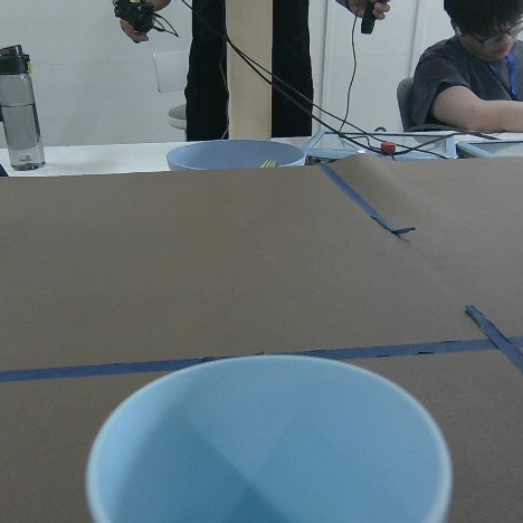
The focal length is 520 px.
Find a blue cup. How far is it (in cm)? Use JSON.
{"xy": [255, 446], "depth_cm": 17.5}
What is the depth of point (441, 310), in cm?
32.6
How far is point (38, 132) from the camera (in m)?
1.067
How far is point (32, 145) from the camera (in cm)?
105.7
